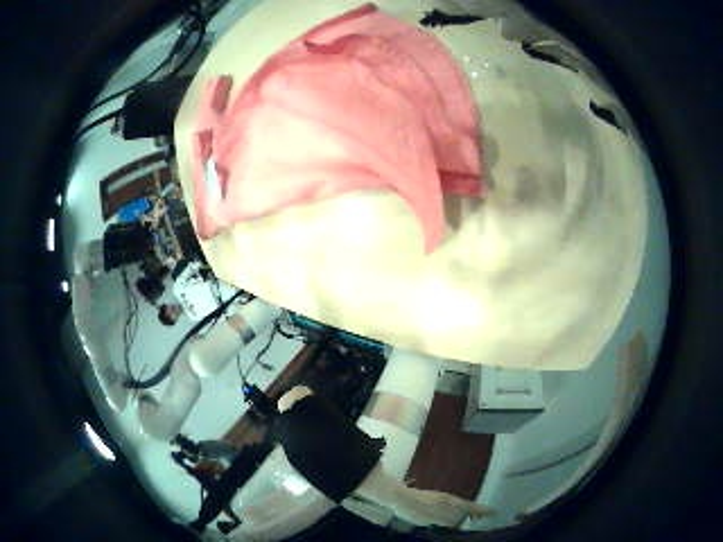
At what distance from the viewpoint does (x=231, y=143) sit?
0.709 feet

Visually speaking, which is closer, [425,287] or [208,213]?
[425,287]

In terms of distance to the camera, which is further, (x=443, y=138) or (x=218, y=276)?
(x=218, y=276)

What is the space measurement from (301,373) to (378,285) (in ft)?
1.017

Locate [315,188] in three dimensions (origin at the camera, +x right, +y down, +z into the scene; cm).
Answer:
(-4.2, -7.8, 16.0)

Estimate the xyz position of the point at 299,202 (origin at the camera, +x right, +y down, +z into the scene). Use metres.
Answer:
(-0.064, -0.072, 0.179)

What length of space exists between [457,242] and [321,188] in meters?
0.144

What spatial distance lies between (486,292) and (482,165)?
0.423 feet

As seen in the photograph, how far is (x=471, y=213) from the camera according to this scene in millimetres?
134

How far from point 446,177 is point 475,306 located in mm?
146

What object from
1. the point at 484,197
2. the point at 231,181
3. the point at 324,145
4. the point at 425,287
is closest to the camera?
the point at 484,197

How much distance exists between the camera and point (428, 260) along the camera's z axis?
0.580 feet

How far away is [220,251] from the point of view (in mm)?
488

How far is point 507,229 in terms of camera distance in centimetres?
12.2

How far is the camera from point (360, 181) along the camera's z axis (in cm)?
14.1

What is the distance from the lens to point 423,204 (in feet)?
0.352

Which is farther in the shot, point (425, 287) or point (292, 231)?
point (292, 231)

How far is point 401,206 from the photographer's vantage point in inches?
6.44

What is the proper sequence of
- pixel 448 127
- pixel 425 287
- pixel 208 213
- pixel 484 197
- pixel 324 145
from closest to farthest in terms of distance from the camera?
pixel 448 127 → pixel 484 197 → pixel 324 145 → pixel 425 287 → pixel 208 213

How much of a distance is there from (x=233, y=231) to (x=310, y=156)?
32.5 centimetres

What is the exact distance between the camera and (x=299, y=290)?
0.329m

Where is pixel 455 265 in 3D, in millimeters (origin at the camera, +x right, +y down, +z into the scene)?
(104, -1, 164)

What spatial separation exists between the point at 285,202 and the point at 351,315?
0.667ft
